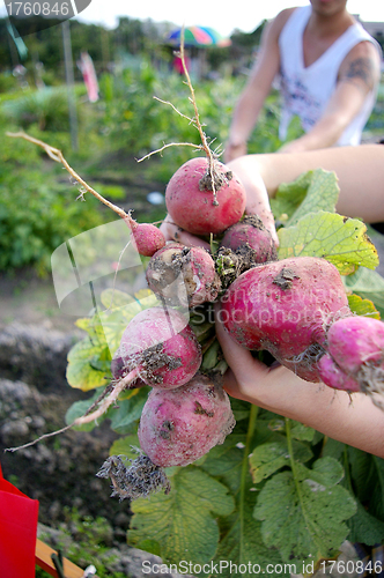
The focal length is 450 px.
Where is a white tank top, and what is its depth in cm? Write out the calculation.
Pixel: (316, 78)
Endpoints: (300, 8), (337, 143)
Size in pixels = sqrt((337 - 300)^2 + (143 - 8)^2) = 140 px
Physical size ≈ 50.0 cm
Distance = focal length * physical size / size in pixels = 450 * 50.0 / 140 = 160.7 cm
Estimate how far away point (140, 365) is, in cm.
64.3
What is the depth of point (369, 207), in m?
0.98
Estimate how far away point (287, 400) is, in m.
0.69
